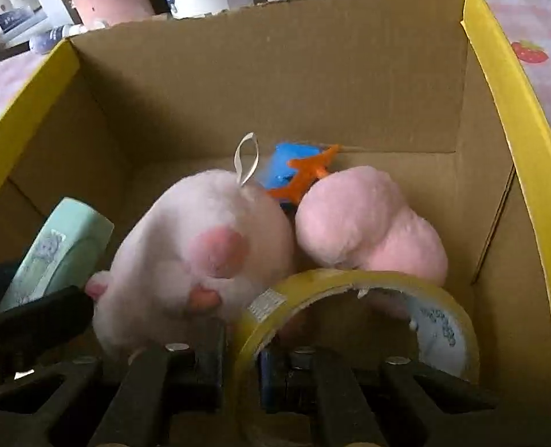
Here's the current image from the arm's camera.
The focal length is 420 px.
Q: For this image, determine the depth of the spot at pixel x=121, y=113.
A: Around 26.8 centimeters.
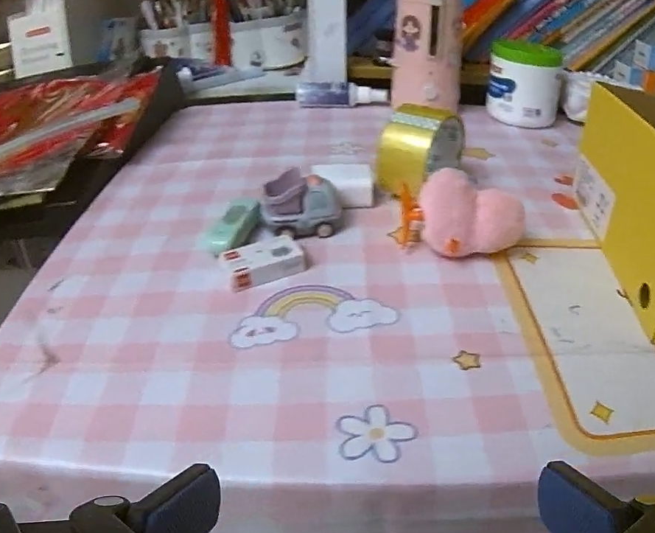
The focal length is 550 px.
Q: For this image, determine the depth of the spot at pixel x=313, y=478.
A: Around 24.9 centimeters.
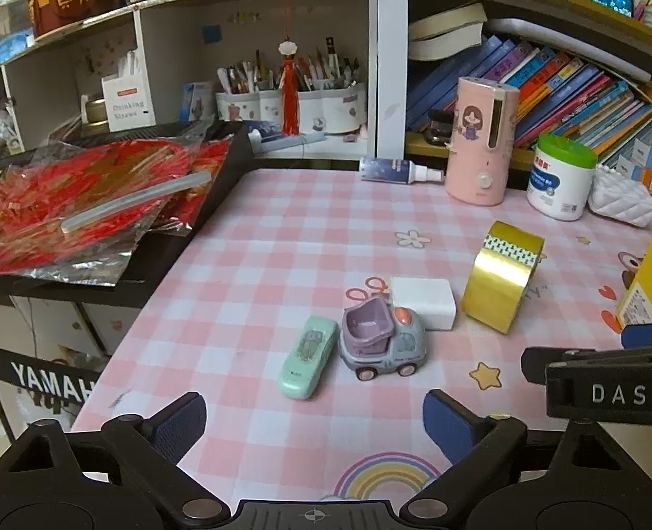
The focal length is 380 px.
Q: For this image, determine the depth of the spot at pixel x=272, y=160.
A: Around 62.8 centimeters.
